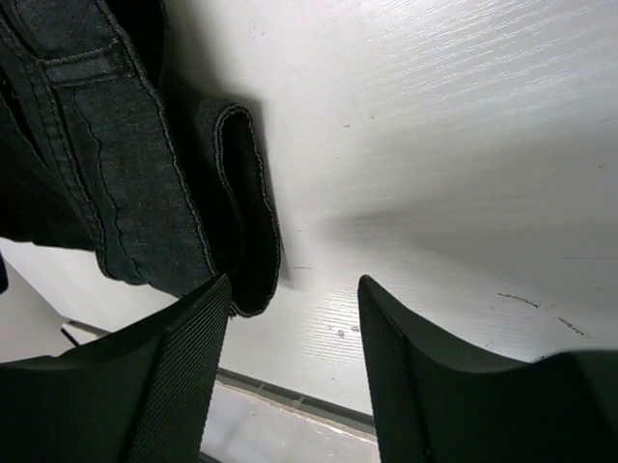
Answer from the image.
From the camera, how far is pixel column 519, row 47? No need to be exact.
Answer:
about 10 cm
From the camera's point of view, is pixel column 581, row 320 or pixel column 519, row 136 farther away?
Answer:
pixel column 581, row 320
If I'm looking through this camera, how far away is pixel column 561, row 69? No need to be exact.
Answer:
about 10 cm
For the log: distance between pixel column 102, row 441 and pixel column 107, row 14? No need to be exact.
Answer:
about 13 cm
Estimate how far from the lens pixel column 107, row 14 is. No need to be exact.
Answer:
about 13 cm
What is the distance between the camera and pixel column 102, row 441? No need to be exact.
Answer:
about 6 cm
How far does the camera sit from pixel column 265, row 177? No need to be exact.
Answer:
about 19 cm
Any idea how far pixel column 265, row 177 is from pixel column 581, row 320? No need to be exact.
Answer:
about 15 cm
